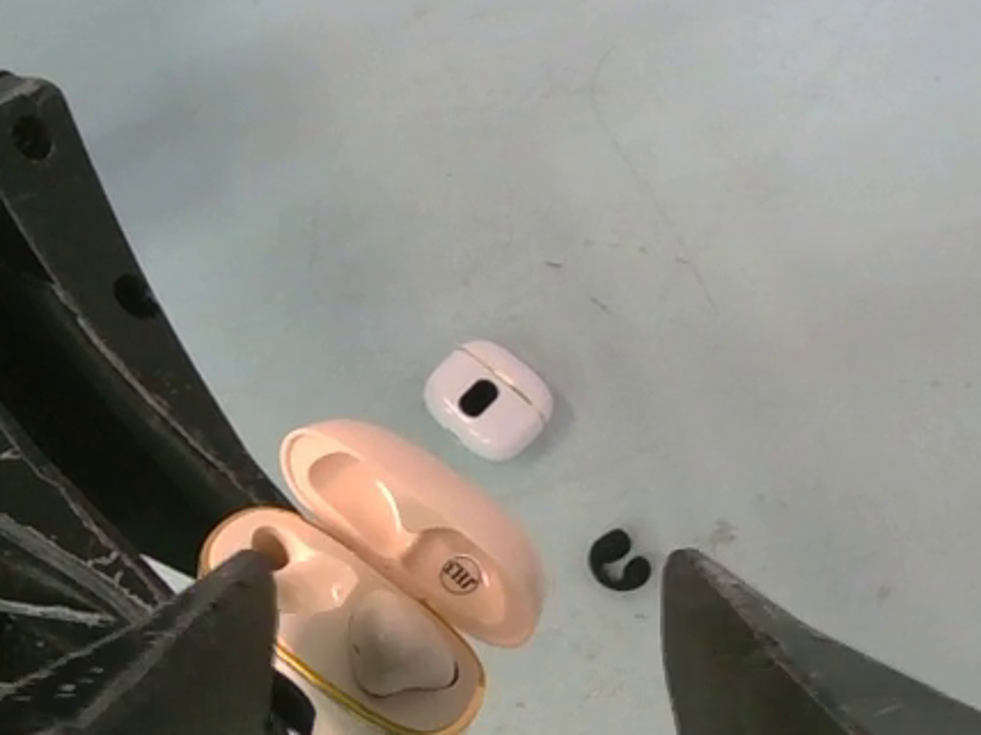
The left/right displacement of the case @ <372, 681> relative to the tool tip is 1.5 cm to the left.
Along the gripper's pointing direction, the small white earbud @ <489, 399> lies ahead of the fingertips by 21.3 cm.
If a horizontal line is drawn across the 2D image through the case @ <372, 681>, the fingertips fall above it.
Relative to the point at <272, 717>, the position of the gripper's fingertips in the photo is higher.
